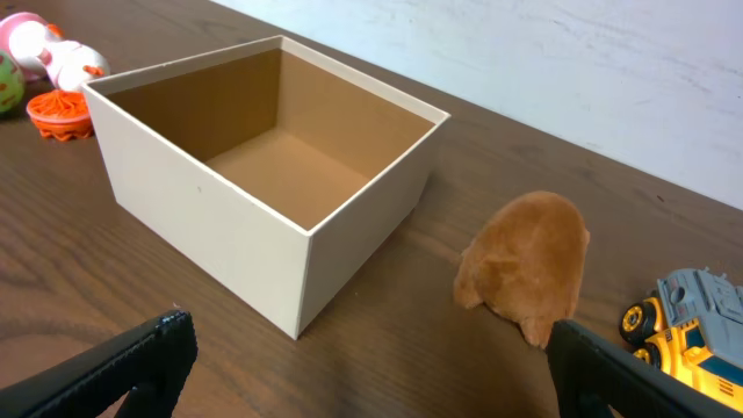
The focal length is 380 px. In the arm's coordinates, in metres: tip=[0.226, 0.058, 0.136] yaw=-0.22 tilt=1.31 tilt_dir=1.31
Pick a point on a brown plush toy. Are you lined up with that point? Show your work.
Brown plush toy: pixel (519, 274)
Spot straight below the gripper: below the picture
Error right in the picture ≈ 0.118 m
Error up in the picture ≈ 0.118 m
Picture right, in the arm's axes = (cos(yaw), sin(yaw)) = (cos(-0.22), sin(-0.22)) = (0.976, -0.218)
Picture up, in the arm's axes = (-sin(yaw), cos(yaw)) = (0.218, 0.976)
Move = error right * picture right + error up * picture up = 0.118 * (0.976, -0.218) + 0.118 * (0.218, 0.976) = (0.141, 0.089) m
Target = tip + move = (0.226, 0.058) + (0.141, 0.089) = (0.367, 0.147) m
Length of the move = sqrt(0.141^2 + 0.089^2) = 0.167 m
Lined up (within 0.02 m)? 0.167 >= 0.02, so no
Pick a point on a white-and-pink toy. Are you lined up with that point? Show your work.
White-and-pink toy: pixel (55, 57)
Spot straight below the gripper: below the picture
Error right in the picture ≈ -0.301 m
Error up in the picture ≈ 0.321 m
Picture right, in the arm's axes = (cos(yaw), sin(yaw)) = (cos(-0.22), sin(-0.22)) = (0.976, -0.218)
Picture up, in the arm's axes = (-sin(yaw), cos(yaw)) = (0.218, 0.976)
Move = error right * picture right + error up * picture up = -0.301 * (0.976, -0.218) + 0.321 * (0.218, 0.976) = (-0.224, 0.379) m
Target = tip + move = (0.226, 0.058) + (-0.224, 0.379) = (0.002, 0.437) m
Length of the move = sqrt((-0.224)^2 + 0.379^2) = 0.440 m
Lined up (within 0.02 m)? 0.440 >= 0.02, so no
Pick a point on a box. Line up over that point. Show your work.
Box: pixel (269, 150)
Spot straight below the gripper: below the picture
Error right in the picture ≈ -0.084 m
Error up in the picture ≈ 0.285 m
Picture right, in the arm's axes = (cos(yaw), sin(yaw)) = (cos(-0.22), sin(-0.22)) = (0.976, -0.218)
Picture up, in the arm's axes = (-sin(yaw), cos(yaw)) = (0.218, 0.976)
Move = error right * picture right + error up * picture up = -0.084 * (0.976, -0.218) + 0.285 * (0.218, 0.976) = (-0.020, 0.296) m
Target = tip + move = (0.226, 0.058) + (-0.020, 0.296) = (0.206, 0.354) m
Length of the move = sqrt((-0.020)^2 + 0.296^2) = 0.297 m
Lined up before moving (within 0.02 m)? 0.297 >= 0.02, so no
